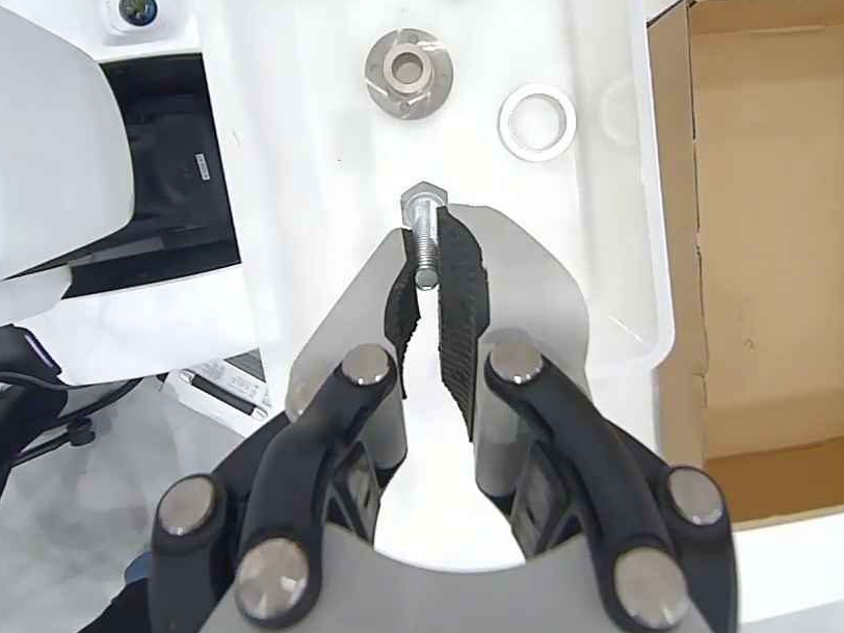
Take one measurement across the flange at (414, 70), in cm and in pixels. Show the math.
Real size ≈ 5.4 cm
Edges: (373, 98), (445, 50)
Size in the image = √((445 − 373)² + (98 − 50)²) = 87 px
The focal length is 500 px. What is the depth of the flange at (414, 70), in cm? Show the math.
Distance from the camera = focal length × real size ÷ size in the image = 500 × 5.4 ÷ 87 = 31.0 cm
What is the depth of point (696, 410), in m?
0.301
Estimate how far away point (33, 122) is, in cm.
28.8
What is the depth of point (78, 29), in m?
0.683
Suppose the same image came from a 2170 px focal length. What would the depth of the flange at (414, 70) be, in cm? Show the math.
Distance from the camera = focal length × real size ÷ size in the image = 2170 × 5.4 ÷ 87 = 134.7 cm
